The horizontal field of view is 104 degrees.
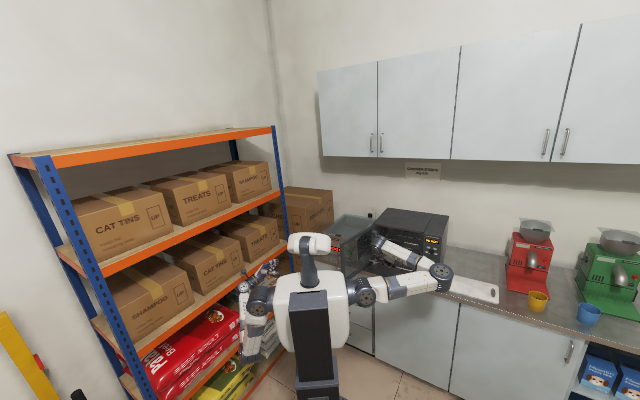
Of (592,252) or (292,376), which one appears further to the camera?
(292,376)

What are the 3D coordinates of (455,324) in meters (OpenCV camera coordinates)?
(0.781, 0.718, 1.442)

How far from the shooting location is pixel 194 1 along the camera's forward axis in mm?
1547

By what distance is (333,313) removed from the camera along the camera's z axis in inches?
37.83

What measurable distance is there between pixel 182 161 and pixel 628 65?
2.18 m

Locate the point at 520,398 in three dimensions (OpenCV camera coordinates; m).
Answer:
(1.103, 1.092, 1.377)

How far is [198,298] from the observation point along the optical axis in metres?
1.38

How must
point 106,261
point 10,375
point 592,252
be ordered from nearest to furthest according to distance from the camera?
point 106,261 < point 10,375 < point 592,252

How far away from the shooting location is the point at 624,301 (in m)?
1.23

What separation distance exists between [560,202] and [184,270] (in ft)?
6.92

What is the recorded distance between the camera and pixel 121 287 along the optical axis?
1.19m

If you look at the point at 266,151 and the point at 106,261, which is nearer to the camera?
the point at 106,261

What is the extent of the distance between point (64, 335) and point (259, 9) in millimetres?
2409

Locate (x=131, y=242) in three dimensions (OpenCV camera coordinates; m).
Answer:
(-0.799, 0.180, 1.060)

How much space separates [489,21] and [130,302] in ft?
7.38

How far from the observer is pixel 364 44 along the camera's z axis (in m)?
1.72

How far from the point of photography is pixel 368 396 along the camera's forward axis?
171.3 cm

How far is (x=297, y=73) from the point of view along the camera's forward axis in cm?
206.5

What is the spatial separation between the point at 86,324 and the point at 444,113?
2.17m

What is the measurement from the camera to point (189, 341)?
1384mm

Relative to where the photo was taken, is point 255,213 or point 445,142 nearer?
point 445,142

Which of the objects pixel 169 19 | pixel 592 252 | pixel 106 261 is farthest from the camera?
pixel 169 19

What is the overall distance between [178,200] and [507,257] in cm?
192.4
